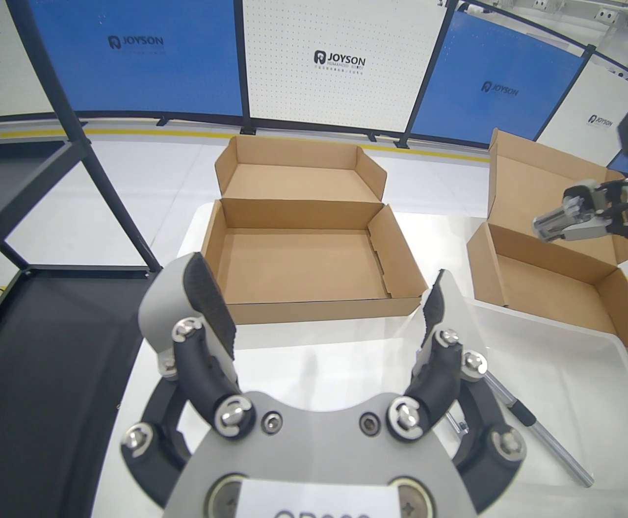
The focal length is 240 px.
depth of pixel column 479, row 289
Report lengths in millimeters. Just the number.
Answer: 418
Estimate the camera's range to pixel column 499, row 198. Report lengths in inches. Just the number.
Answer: 19.1
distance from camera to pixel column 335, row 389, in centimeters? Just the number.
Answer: 30.0
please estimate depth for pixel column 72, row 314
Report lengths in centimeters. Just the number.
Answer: 45.4
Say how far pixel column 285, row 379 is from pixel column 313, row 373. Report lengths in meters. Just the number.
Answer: 0.038
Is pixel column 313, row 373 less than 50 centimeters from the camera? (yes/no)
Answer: yes
